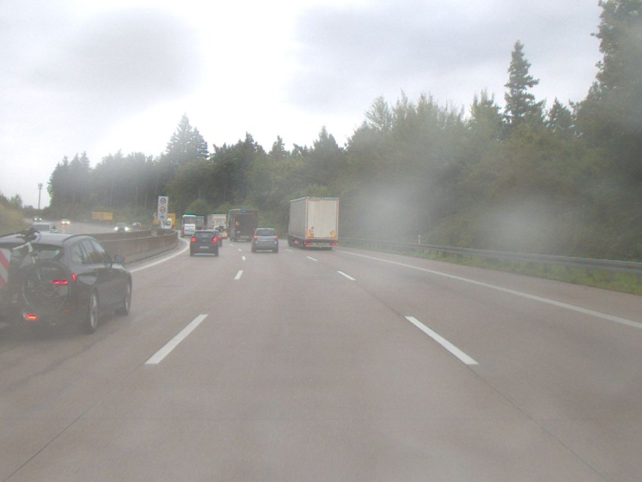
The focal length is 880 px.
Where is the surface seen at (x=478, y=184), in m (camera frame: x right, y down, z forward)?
(11.77, -4.03, 65.41)

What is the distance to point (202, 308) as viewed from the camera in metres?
17.1

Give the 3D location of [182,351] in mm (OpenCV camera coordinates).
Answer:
(-1741, 1324, 11087)

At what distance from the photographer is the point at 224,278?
2753cm

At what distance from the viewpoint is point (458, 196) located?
7295 cm

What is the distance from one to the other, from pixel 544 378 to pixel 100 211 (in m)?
5.47

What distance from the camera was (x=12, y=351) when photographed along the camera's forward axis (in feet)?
33.8

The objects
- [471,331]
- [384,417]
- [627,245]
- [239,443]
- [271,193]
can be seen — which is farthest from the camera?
[271,193]

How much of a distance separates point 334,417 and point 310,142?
60.8m

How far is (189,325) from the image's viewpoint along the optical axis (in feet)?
46.1

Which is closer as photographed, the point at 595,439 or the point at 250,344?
the point at 595,439

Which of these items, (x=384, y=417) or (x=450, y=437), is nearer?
(x=450, y=437)

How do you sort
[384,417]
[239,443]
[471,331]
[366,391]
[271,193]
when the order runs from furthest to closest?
[271,193] > [471,331] > [366,391] > [384,417] > [239,443]

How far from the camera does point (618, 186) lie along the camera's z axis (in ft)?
123

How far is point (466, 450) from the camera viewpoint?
6126mm

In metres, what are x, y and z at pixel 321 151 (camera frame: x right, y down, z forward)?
(-0.01, -6.58, 67.61)

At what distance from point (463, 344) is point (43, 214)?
5.73 meters

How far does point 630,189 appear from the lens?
37.5m

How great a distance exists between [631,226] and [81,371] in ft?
96.9

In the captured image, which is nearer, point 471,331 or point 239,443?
point 239,443

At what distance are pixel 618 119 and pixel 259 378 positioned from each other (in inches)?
1011

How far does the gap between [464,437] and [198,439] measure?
1.98 m

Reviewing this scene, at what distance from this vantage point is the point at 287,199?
67.7m
